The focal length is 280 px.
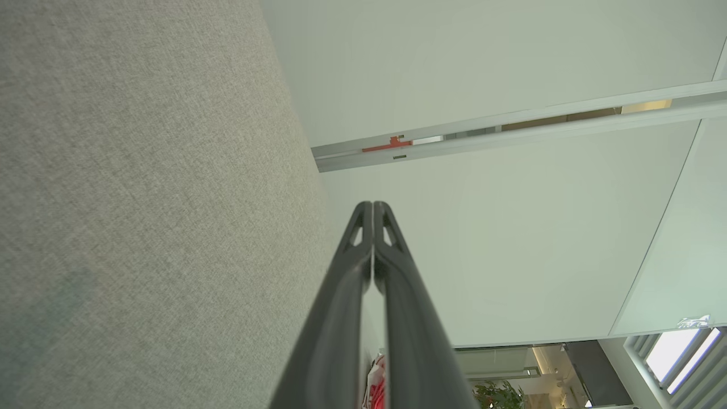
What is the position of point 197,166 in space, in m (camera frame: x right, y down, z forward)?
(-0.117, -0.021, 0.194)

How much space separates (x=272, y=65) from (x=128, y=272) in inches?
10.64

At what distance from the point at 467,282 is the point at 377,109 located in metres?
0.666

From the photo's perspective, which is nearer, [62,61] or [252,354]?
[62,61]

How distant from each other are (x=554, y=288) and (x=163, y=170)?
3.787 ft

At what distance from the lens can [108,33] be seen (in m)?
0.143

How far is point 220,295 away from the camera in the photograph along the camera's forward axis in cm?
20.0

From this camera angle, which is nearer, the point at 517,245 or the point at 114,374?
the point at 114,374

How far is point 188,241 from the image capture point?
0.589ft

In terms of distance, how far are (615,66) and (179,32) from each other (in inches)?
31.24

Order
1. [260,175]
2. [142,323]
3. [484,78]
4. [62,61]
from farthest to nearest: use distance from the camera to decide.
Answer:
1. [484,78]
2. [260,175]
3. [142,323]
4. [62,61]

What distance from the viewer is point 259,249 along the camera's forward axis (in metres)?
0.249

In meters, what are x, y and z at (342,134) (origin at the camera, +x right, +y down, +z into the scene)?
(-0.057, -0.161, 0.735)

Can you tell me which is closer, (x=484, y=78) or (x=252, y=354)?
(x=252, y=354)

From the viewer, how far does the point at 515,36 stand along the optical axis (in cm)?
57.5

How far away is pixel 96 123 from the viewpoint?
135 millimetres

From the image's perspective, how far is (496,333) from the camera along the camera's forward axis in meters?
1.099

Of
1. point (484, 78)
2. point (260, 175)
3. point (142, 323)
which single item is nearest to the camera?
point (142, 323)

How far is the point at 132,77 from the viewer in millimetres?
154

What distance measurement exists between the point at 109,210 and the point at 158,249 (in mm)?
35

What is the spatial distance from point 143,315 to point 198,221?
6.4cm

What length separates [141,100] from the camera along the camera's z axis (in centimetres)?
15.9

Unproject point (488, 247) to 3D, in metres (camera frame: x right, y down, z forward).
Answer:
(0.393, 0.165, 0.874)
